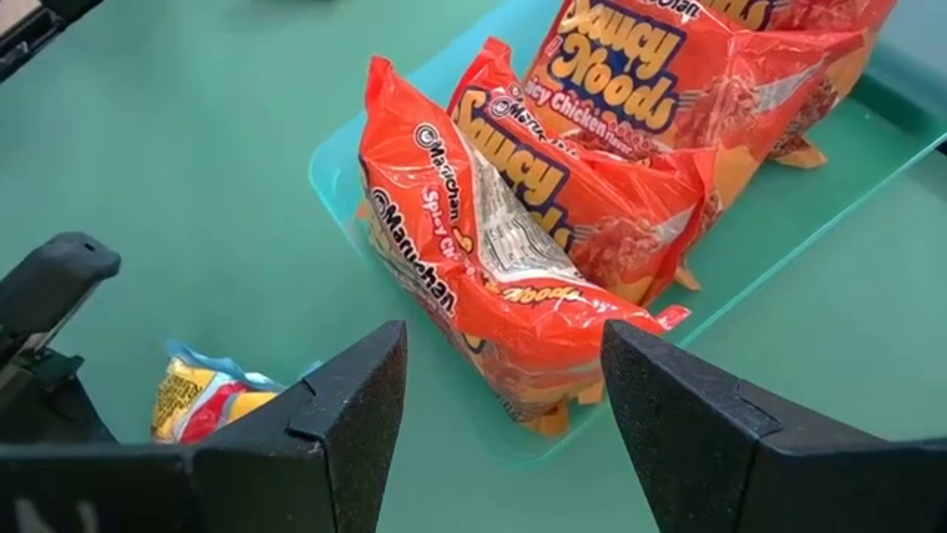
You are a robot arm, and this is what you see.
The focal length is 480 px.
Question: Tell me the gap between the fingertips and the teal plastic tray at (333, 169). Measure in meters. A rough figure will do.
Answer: 0.17

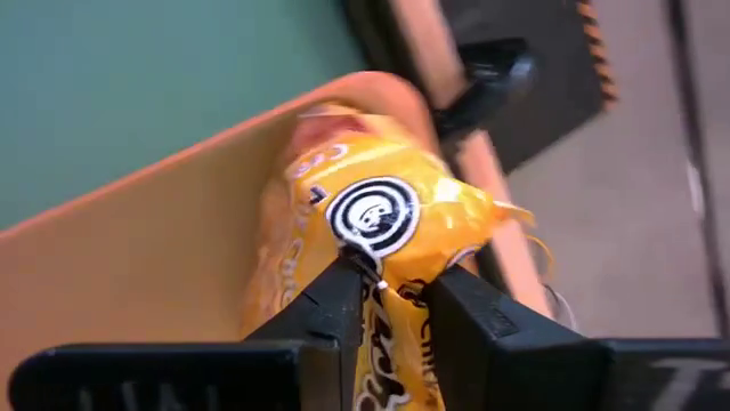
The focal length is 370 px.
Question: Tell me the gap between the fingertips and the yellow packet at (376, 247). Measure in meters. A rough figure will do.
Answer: 0.02

